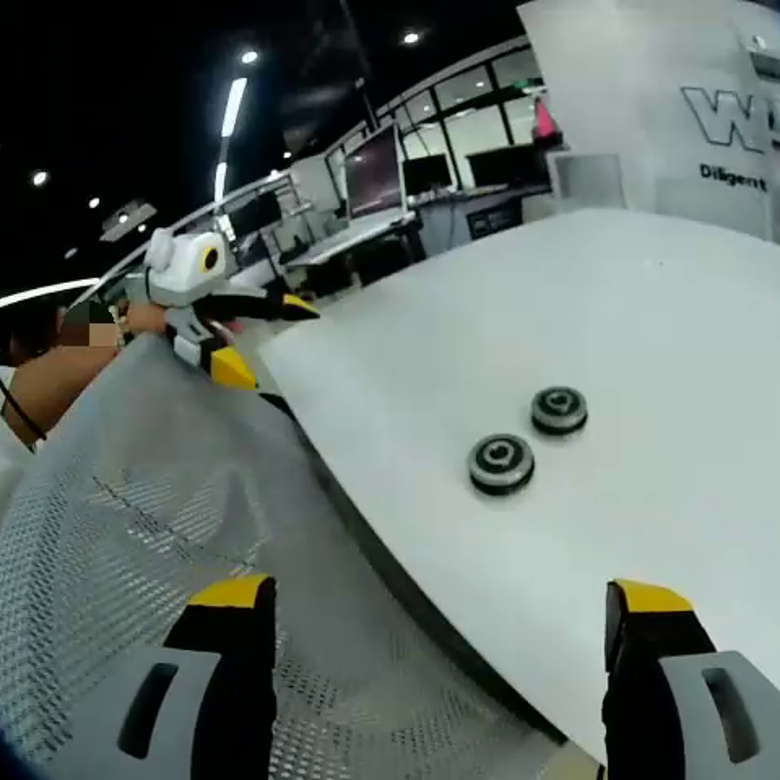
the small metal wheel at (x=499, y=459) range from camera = 22 cm
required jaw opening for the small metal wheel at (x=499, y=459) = 4 cm
